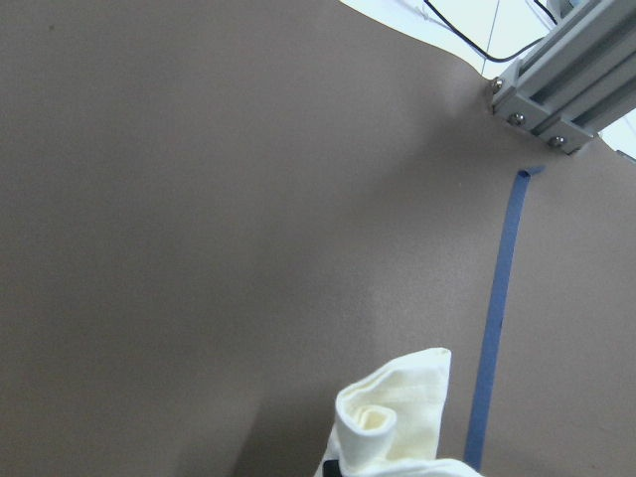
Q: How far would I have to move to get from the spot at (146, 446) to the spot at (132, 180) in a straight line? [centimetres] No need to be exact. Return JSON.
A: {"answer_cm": 12}
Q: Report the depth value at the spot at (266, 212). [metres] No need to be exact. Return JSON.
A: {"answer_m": 0.24}
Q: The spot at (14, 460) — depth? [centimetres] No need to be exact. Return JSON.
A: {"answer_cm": 17}
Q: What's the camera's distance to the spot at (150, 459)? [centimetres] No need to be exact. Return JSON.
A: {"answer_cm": 18}
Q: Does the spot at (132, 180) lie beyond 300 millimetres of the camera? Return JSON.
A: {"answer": false}
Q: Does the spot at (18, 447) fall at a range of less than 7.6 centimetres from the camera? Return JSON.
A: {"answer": false}
